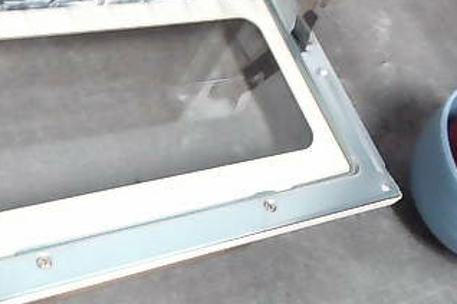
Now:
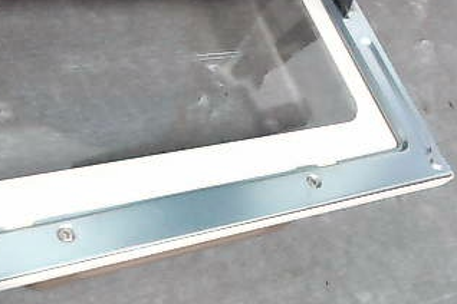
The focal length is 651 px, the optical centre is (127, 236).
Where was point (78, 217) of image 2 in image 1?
[55, 245]
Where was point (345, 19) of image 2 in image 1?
[303, 52]
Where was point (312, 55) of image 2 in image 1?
[274, 85]
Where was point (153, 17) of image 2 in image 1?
[128, 53]
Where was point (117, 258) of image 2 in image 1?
[93, 281]
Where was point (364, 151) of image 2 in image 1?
[318, 175]
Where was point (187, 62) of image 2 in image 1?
[160, 94]
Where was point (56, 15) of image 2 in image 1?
[38, 54]
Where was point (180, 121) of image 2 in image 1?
[153, 149]
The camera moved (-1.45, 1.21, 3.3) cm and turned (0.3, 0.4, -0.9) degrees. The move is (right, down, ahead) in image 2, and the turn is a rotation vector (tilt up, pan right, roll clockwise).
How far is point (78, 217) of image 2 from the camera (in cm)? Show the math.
In image 1: (55, 245)
Lens distortion: small
Without the rotation = (55, 245) rotated by (-0.3, -0.4, 0.9) degrees = (50, 247)
Disparity in y = 247 - 217 = 30 px
Pixels from centre = 247 - 236 = 11 px
Depth = (focal length * move down - pixels from centre * move ahead) / disparity = (651 * 1.21 - 11 * 3.3) / 30 = (787.71 - 36.3) / 30 = 751.41 / 30 = 25.0 cm
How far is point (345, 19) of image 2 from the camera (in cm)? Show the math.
In image 1: (303, 52)
Lens distortion: small
Without the rotation = (303, 52) rotated by (-0.3, -0.4, 0.9) degrees = (301, 59)
Disparity in x = 301 - 345 = -44 px
Pixels from centre = 301 - 127 = 174 px
Depth = (focal length * move right - pixels from centre * move ahead) / disparity = (651 * (-1.45) - 174 * 3.3) / (-44) = (-943.95 - 574.2) / (-44) = -1518.15 / (-44) = 34.5 cm
